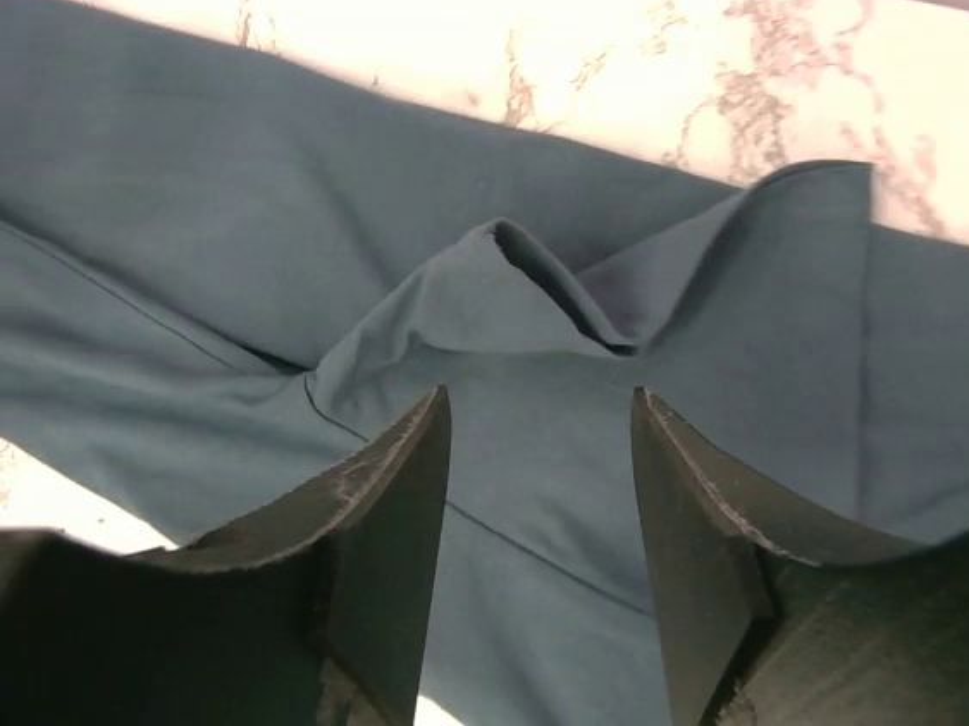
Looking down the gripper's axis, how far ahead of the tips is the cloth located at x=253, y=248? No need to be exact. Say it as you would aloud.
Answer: One hundred forty-nine millimetres
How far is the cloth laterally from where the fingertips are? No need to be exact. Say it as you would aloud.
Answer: One hundred thirty-five millimetres to the left
